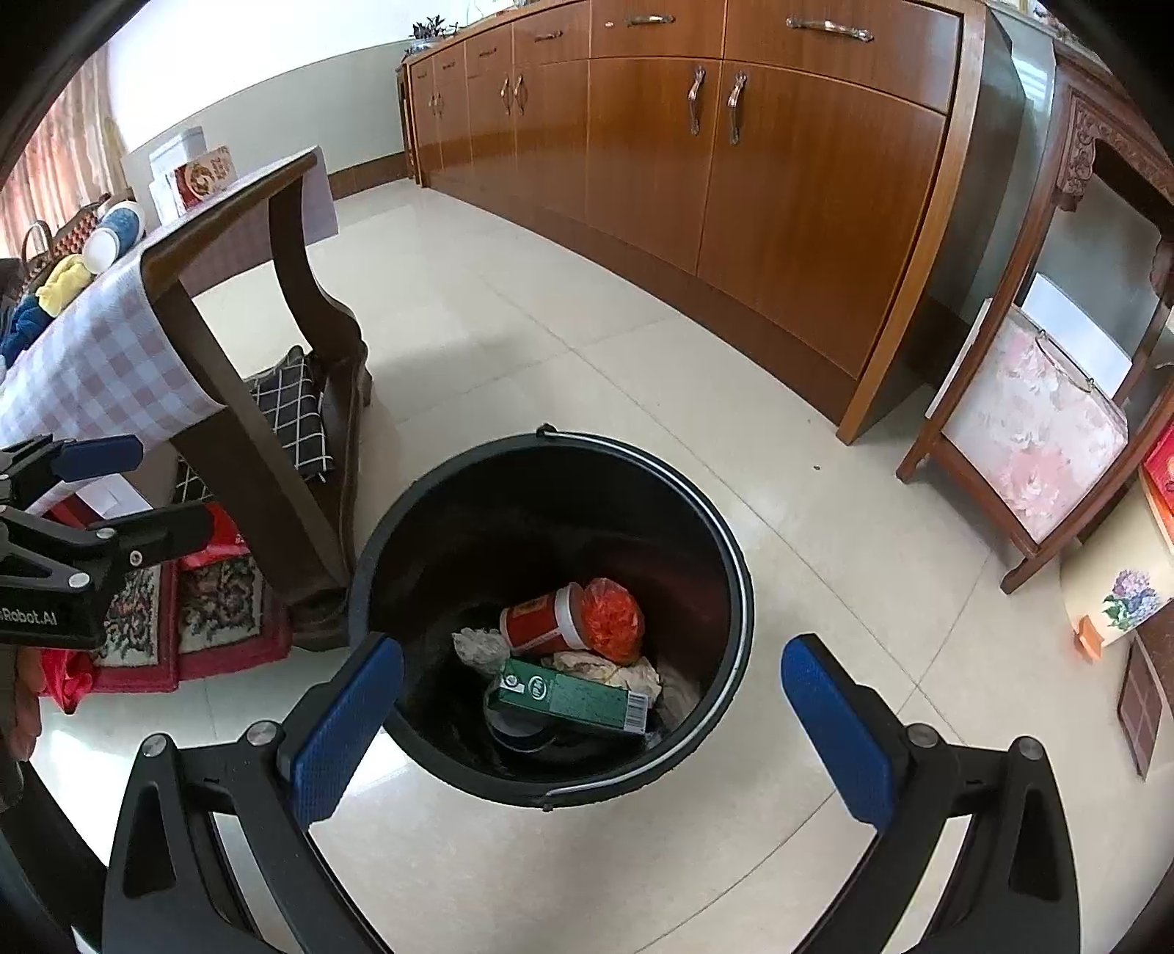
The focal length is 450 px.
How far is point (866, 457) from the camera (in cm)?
65.4
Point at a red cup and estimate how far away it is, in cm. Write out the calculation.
Pixel: (548, 624)
Edge pixels: (539, 597), (546, 654)
Apparent size = sqrt((546 - 539)**2 + (654 - 597)**2) = 57 px
True size ~ 5.6 cm
Depth = focal length * true size / apparent size = 450 * 5.6 / 57 = 44.2 cm
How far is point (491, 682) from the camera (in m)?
0.391
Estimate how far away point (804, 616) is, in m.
0.490
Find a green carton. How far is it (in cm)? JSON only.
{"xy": [532, 687], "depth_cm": 33.5}
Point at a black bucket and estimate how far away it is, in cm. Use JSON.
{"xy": [523, 514], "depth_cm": 36.9}
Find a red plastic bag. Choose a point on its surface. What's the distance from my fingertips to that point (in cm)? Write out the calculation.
Where the fingertips would meet: at (596, 630), depth ~ 12.9 cm
Red plastic bag: at (613, 621), depth ~ 38.8 cm
Ahead = object depth - fingertip depth = 38.8 - 12.9 = 25.9 cm
Right of the fingertips ~ 1.8 cm
Down from the fingertips ~ 6.4 cm
Total distance = sqrt(ahead**2 + right**2 + down**2) = sqrt(25.9**2 + 1.8**2 + 6.4**2) = 26.7 cm
